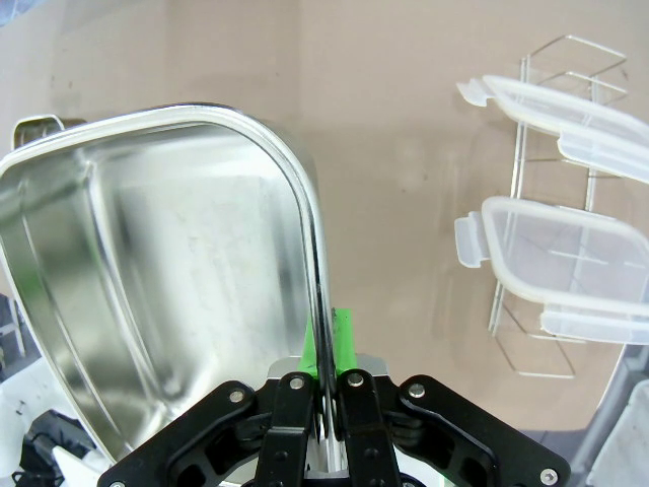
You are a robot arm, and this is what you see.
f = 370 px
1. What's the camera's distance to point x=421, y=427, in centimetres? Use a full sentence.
The distance between the lens and point x=421, y=427 is 9.6 centimetres.
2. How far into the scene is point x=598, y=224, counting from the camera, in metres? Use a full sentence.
From the viewpoint of this photo, point x=598, y=224 is 0.308 metres away.
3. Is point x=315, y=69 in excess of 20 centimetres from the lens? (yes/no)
Yes
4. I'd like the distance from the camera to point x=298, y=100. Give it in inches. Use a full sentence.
Looking through the camera, point x=298, y=100 is about 14.7 inches away.
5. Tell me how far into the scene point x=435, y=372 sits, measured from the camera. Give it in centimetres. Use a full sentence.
Point x=435, y=372 lies at roughly 41.1 centimetres from the camera.
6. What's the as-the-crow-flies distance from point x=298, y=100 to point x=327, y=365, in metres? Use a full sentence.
The distance separating point x=298, y=100 and point x=327, y=365 is roughly 0.323 metres.
